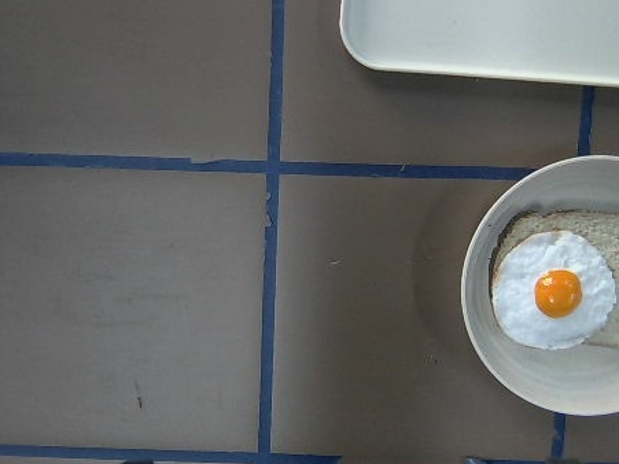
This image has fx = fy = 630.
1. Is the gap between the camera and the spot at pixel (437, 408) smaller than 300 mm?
no
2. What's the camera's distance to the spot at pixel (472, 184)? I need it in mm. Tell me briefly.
502 mm or so.
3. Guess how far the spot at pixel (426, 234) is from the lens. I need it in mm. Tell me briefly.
Estimated at 505 mm.
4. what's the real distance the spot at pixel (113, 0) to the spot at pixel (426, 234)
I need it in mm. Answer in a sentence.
The distance is about 302 mm.
